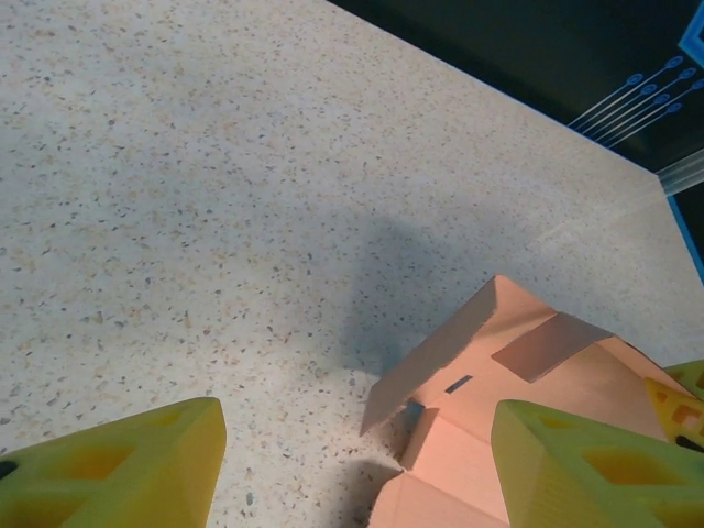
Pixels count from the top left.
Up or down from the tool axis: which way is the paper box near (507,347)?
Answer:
Down
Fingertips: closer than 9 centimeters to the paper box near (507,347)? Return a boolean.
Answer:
False
